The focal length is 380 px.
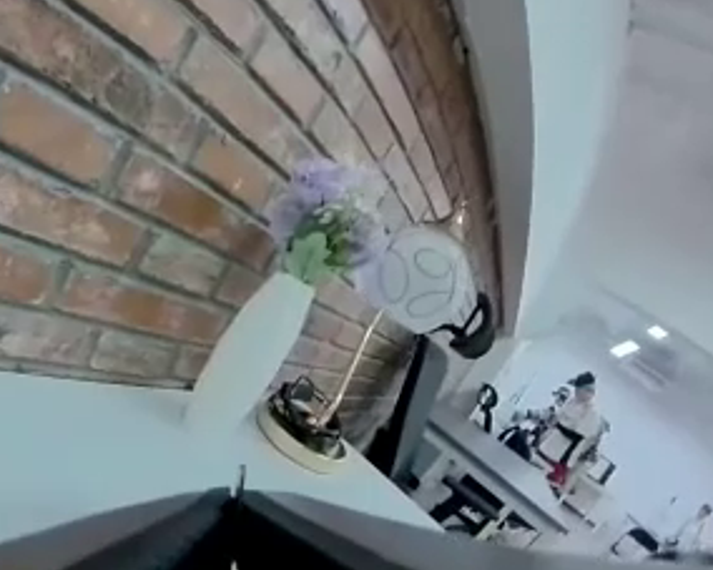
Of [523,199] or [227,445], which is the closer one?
[227,445]

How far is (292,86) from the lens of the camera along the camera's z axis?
39.9cm

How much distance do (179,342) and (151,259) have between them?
0.131 meters

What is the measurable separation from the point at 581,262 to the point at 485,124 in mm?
2956

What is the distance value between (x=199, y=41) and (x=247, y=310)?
0.887 ft

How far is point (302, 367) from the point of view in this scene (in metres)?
0.734

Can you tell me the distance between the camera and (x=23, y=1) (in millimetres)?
159

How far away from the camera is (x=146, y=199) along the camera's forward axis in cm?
31.2

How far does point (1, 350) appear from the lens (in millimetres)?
240

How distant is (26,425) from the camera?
0.226 meters

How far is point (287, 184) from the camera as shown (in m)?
0.461

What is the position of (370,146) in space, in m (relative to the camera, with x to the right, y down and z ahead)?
(0.026, -0.208, 0.573)

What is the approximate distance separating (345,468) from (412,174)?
533 mm

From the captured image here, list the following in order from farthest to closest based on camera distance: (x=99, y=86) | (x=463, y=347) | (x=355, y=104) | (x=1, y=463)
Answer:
(x=463, y=347) > (x=355, y=104) > (x=99, y=86) > (x=1, y=463)

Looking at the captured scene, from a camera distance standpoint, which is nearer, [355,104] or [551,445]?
[355,104]

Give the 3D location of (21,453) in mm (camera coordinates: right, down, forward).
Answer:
(-253, 136, 202)

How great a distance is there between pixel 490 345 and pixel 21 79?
133.1cm

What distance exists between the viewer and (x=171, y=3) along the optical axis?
0.249 meters

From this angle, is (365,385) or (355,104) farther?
(365,385)

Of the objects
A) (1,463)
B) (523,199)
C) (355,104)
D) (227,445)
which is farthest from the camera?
(523,199)

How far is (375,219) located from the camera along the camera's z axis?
1.233 ft

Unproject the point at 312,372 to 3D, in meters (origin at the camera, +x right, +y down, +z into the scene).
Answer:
(-0.087, 0.185, 0.788)

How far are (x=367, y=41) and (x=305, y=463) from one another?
0.575 metres
